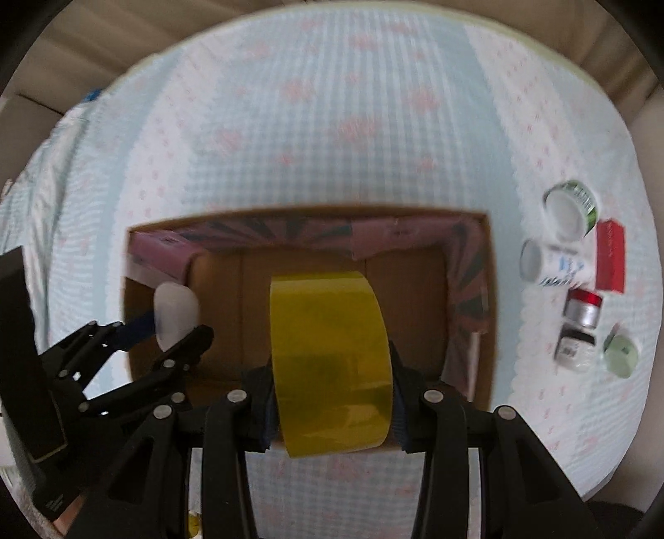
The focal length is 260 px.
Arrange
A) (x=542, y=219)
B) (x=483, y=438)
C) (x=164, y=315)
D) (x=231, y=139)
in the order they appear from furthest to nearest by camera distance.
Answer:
(x=231, y=139) > (x=542, y=219) > (x=164, y=315) > (x=483, y=438)

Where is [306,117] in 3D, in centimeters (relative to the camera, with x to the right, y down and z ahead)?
(-3.1, -18.5, 25.5)

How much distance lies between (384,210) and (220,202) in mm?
197

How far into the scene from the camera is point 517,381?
0.209 m

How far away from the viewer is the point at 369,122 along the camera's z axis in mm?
245

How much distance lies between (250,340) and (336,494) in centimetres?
21.2

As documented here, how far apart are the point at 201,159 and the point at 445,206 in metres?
0.293

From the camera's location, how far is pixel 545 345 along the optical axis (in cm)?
20.7

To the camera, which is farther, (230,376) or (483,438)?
(230,376)

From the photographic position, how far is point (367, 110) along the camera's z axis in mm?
246

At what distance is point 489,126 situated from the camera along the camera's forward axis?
22.5 centimetres

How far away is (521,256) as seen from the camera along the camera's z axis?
0.217 metres

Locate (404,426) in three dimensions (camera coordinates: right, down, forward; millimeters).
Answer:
(22, 47, 69)

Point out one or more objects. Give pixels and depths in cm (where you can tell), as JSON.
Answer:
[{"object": "green lid", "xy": [620, 352]}, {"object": "pale blue checked cloth", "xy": [332, 125], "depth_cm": 25.0}, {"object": "red box", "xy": [611, 255]}, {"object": "white tube", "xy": [552, 264], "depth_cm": 21.0}, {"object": "yellow tape roll", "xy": [329, 369], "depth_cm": 8.6}, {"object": "white tape roll", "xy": [570, 209]}]

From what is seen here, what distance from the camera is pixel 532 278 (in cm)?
21.4

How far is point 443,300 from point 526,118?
28.0 centimetres

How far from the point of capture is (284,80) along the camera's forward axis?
263 mm

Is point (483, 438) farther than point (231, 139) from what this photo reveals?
No
